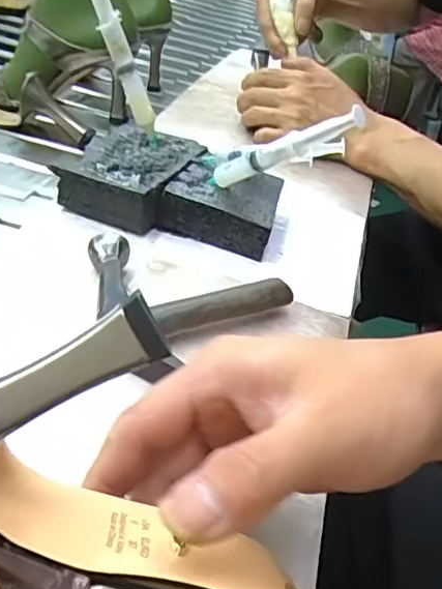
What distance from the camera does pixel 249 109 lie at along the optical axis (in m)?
0.650

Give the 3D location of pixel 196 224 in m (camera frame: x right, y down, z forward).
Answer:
(-0.019, -0.054, 0.460)

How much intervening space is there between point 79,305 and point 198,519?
1.190 ft

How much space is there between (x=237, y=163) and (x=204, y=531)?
336mm

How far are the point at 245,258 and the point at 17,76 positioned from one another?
438mm

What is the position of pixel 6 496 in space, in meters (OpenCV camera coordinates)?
(-0.064, 0.060, 0.174)

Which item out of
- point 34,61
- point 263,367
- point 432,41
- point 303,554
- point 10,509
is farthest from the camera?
point 432,41

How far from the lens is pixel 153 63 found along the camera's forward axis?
89.6 centimetres

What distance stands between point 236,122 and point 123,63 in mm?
217

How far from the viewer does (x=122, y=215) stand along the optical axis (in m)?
0.456

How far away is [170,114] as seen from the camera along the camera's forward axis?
2.262 feet

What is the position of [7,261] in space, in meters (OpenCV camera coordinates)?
(-0.186, -0.028, 0.522)

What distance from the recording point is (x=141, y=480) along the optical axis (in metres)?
0.228

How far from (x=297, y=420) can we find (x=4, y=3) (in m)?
1.131

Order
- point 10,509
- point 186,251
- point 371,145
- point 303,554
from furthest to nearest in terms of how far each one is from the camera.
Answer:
point 371,145, point 186,251, point 303,554, point 10,509

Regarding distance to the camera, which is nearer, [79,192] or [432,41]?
[79,192]

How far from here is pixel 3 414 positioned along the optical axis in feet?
0.563

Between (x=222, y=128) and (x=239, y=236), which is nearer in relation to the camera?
(x=239, y=236)

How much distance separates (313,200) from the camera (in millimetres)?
581

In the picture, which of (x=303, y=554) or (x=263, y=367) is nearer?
(x=263, y=367)

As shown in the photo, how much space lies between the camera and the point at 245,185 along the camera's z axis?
19.08 inches

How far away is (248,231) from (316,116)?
242 millimetres

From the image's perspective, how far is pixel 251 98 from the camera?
2.126ft
